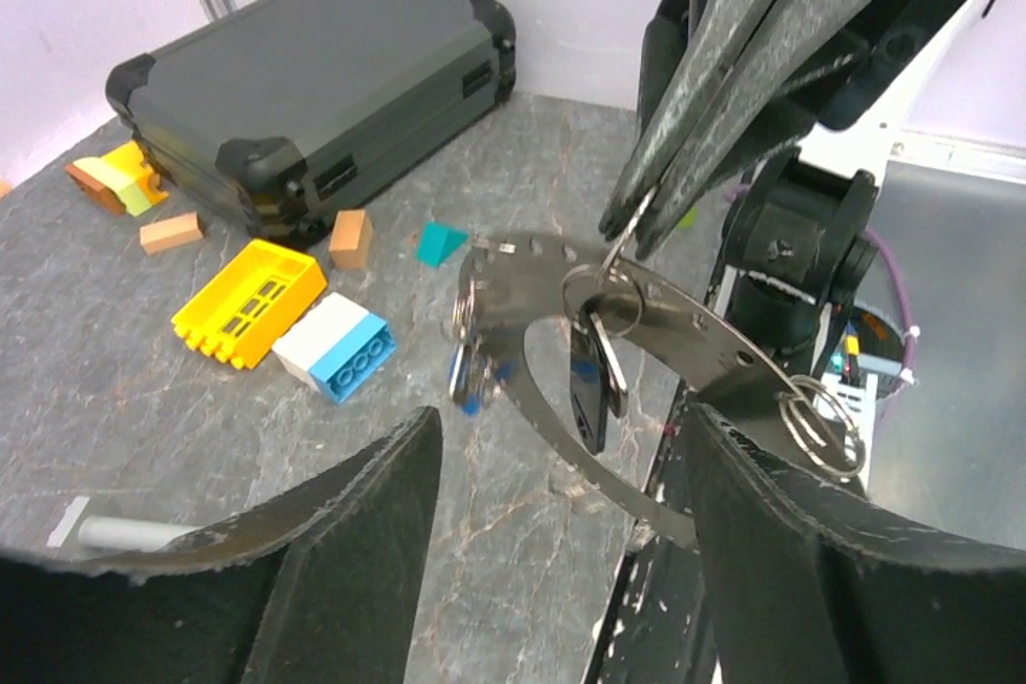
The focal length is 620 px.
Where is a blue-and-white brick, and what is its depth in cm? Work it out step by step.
Position in the image: (335, 345)
Edge pixels: (301, 380), (369, 312)
Size in the image = sqrt((369 - 301)^2 + (380 - 312)^2) = 96 px
True size: about 6.8 cm
Distance from the camera = focal length * true size / size in the image = 620 * 6.8 / 96 = 43.9 cm
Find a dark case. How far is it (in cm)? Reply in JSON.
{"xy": [285, 110], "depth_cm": 51.2}
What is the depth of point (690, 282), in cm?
51.6
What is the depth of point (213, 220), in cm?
58.4
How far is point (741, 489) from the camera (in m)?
0.103
